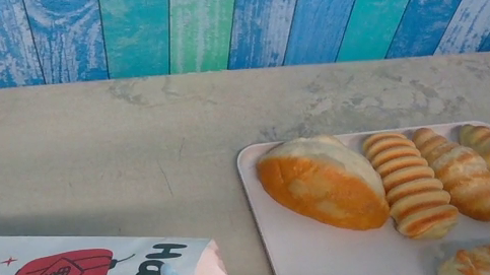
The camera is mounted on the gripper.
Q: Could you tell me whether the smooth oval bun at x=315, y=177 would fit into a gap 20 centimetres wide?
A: yes
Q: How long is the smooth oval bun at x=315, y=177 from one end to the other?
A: 14.4 centimetres
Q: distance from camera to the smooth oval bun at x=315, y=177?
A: 41.3 centimetres
